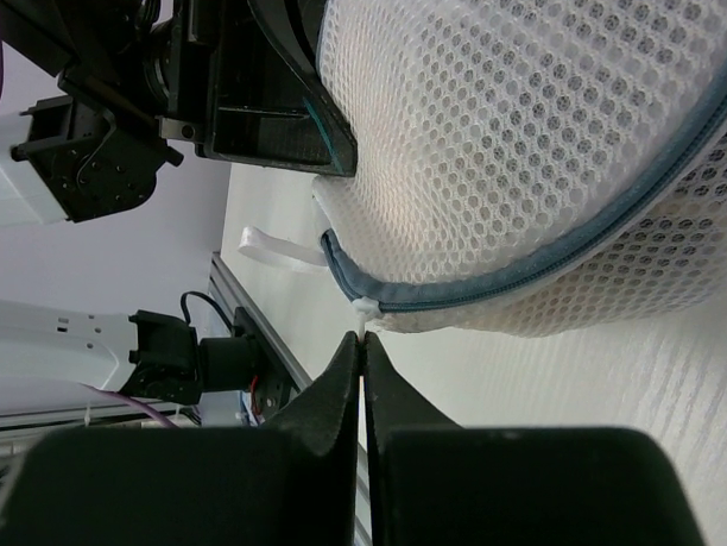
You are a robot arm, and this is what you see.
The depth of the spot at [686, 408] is 15.9 centimetres.
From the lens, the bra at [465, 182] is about 12.3 centimetres away.
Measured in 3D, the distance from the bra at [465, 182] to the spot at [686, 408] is 11.7 centimetres.
